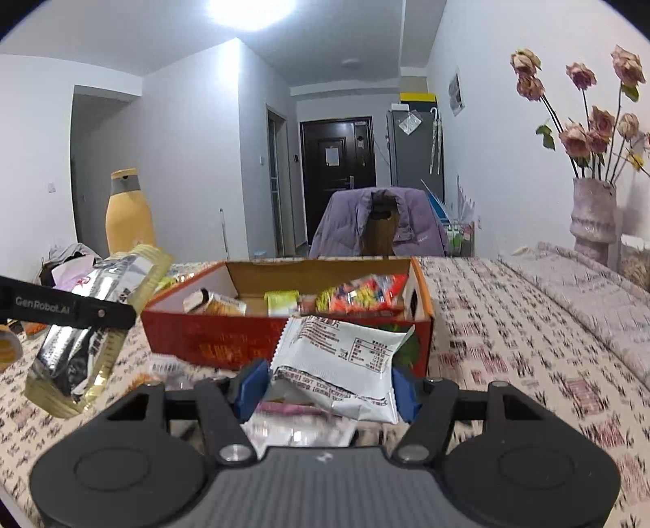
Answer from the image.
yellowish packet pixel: [215, 305]
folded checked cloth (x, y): Not in frame.
